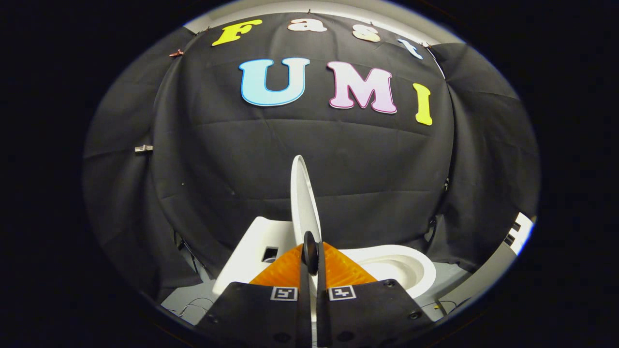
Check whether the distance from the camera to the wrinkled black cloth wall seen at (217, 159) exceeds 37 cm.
yes
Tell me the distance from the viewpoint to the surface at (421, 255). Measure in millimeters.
471
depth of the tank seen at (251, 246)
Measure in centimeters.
33.9
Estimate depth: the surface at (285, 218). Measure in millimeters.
728
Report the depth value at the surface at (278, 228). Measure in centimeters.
45.6
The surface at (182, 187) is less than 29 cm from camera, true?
no
